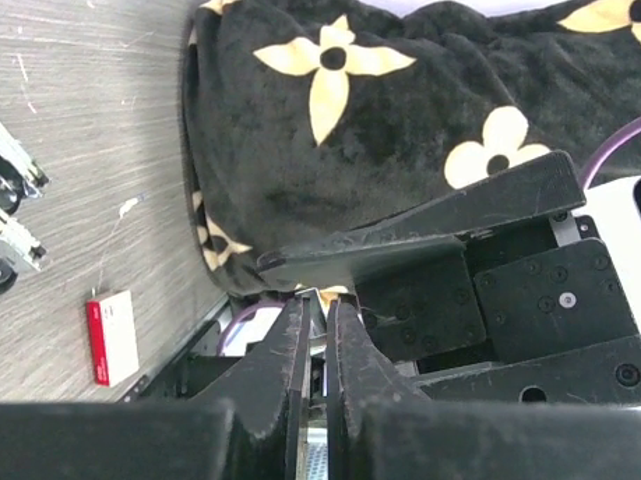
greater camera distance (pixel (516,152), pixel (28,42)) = pixel (516,152)
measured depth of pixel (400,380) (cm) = 9
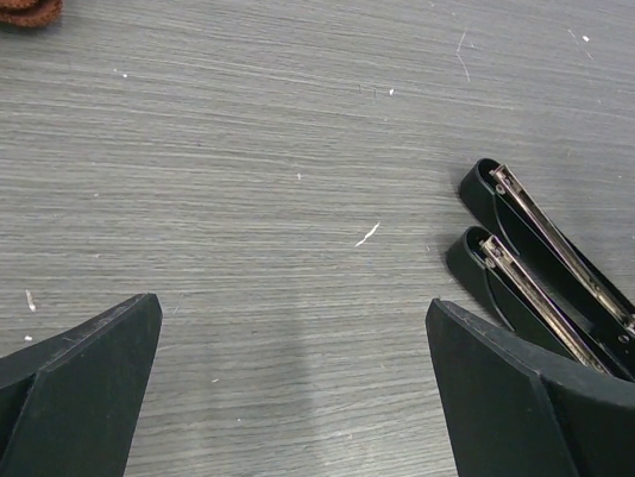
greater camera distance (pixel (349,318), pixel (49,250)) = pixel (349,318)
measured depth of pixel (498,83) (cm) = 40
